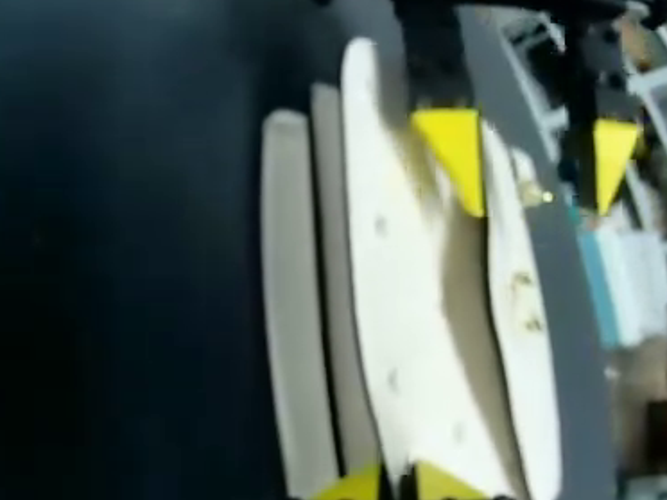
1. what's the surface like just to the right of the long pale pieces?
it's a plain dark grey surface.
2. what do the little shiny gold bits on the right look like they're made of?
gold-coloured metal
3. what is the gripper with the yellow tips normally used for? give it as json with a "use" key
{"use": "grasping and picking up objects"}
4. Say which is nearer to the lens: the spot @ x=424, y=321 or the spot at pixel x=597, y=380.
the spot @ x=424, y=321
